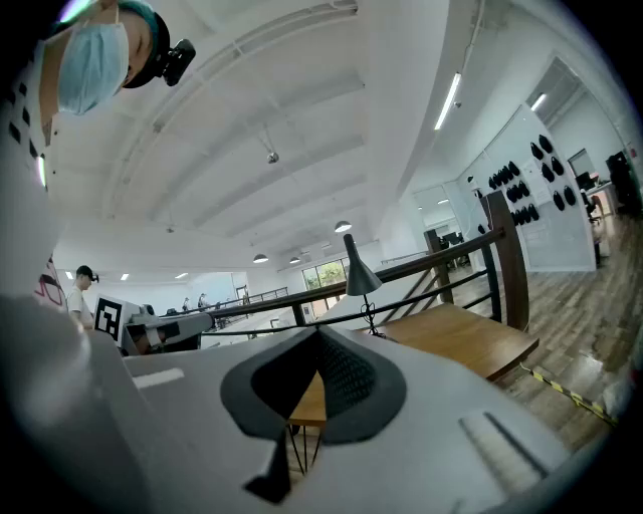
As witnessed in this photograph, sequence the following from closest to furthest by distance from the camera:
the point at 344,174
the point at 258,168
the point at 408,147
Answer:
the point at 408,147
the point at 258,168
the point at 344,174

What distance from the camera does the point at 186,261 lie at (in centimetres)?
445.1

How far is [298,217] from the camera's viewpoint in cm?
580.1

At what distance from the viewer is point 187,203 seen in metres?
3.172

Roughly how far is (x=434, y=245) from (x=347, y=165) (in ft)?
10.026

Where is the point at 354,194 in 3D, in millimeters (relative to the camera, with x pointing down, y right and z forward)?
(-2109, 1281, 5246)

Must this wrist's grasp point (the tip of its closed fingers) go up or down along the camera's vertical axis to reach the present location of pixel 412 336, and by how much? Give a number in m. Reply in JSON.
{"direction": "down", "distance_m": 0.360}

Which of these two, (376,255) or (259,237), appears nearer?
(259,237)

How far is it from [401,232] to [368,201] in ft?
8.115

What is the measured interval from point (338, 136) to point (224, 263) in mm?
5910

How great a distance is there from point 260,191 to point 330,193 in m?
2.286

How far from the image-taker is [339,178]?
4.294m

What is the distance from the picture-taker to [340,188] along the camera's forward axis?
4.821 metres

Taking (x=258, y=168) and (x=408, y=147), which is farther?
(x=258, y=168)

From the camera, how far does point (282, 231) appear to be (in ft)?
20.952

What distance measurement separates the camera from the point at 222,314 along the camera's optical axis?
123.6cm

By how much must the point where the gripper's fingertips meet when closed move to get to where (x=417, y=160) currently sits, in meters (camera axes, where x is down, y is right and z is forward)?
(-1.365, 1.409, 1.637)

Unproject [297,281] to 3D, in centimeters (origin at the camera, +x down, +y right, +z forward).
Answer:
(155.3, -110.7, 787.6)

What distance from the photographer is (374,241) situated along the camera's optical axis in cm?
771.0

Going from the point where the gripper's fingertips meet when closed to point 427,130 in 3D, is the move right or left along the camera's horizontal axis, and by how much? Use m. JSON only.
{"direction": "right", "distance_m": 1.198}

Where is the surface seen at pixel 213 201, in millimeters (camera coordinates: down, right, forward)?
(-1392, -2875, 3554)

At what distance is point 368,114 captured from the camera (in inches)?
90.77

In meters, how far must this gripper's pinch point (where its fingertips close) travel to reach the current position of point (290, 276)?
7.922

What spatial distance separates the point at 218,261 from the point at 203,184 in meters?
3.476

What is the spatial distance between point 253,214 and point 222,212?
103.3 cm

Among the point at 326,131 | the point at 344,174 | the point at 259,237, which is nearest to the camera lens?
the point at 326,131
